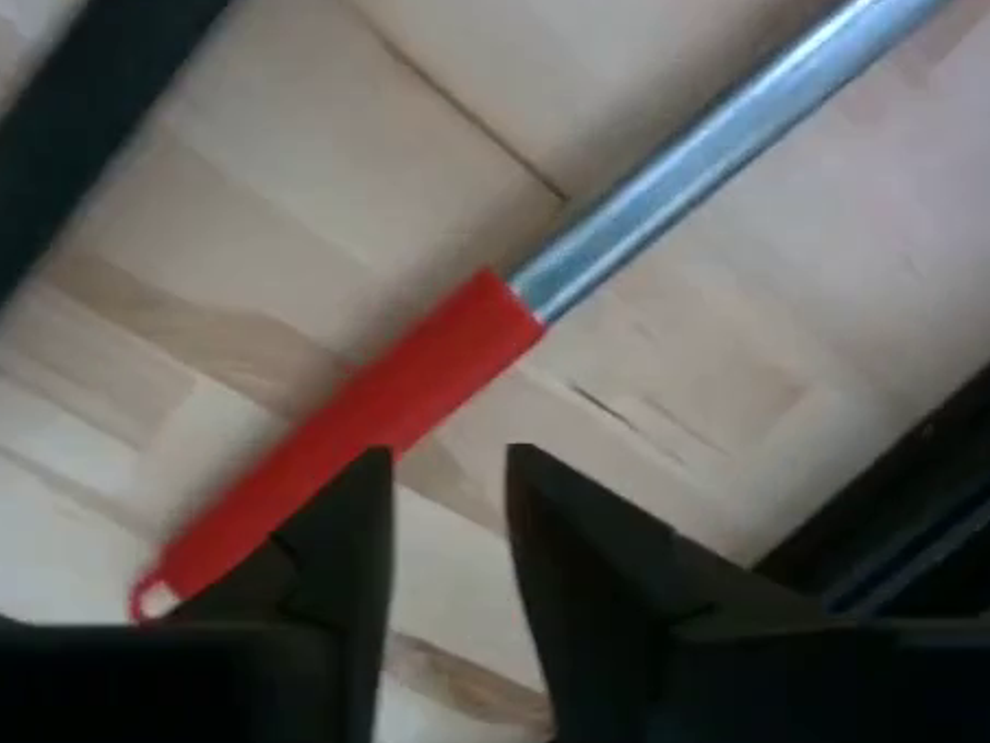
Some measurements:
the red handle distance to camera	6.3 inches
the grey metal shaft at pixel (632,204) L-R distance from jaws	1.6 inches to the right
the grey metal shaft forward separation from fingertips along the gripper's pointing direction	2.3 inches
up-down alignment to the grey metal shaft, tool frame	1.3 inches up
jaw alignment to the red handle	0.3 inches to the right; 0.2 inches up
